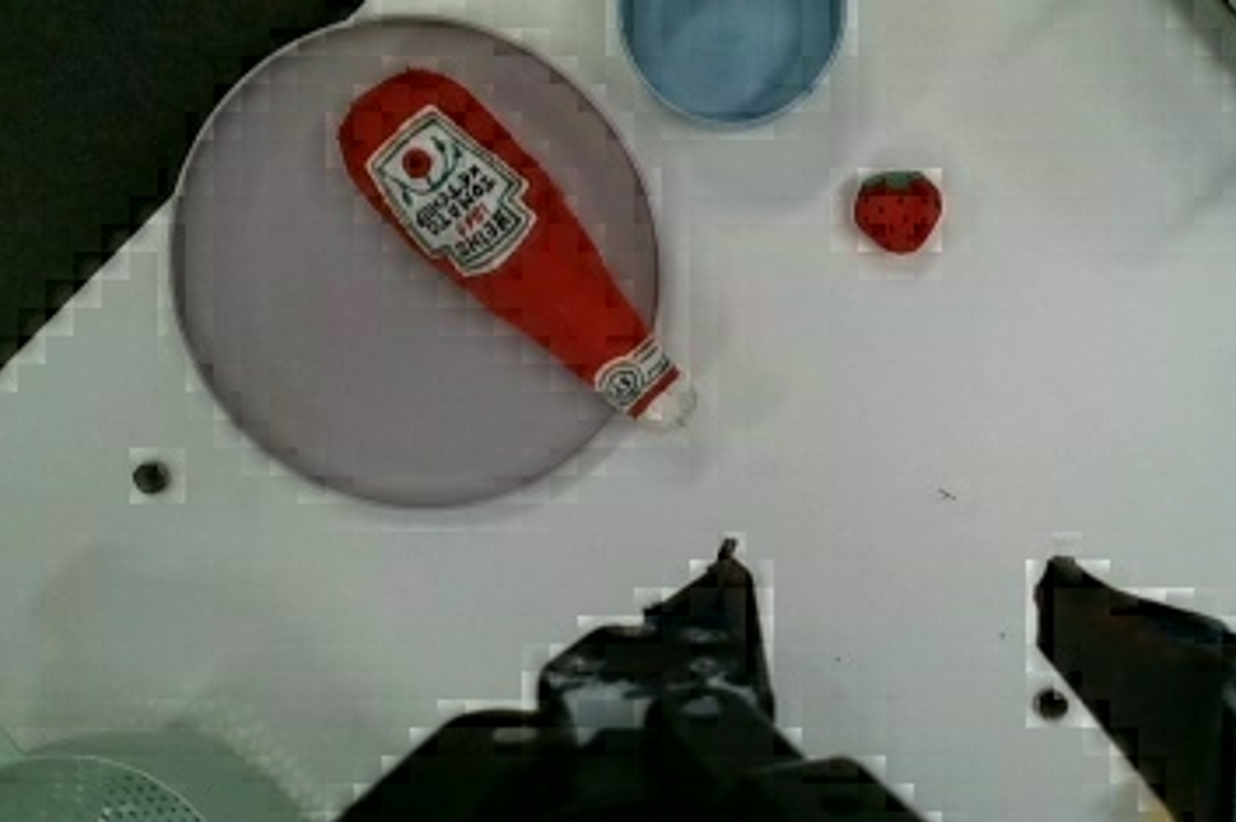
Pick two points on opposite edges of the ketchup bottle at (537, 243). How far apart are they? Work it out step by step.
Real size ≈ 5.6 cm
Edges: (482, 299), (569, 212)
Size in the image = sqrt((569 - 482)^2 + (299 - 212)^2) = 123 px
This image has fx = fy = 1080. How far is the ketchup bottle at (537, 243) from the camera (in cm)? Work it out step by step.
Distance = focal length * real size / size in the image = 1080 * 5.6 / 123 = 49.2 cm
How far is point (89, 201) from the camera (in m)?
1.131
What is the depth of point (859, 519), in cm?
55.3
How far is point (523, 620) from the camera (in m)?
0.551
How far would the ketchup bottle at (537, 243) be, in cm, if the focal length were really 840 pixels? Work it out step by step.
Distance = focal length * real size / size in the image = 840 * 5.6 / 123 = 38.2 cm
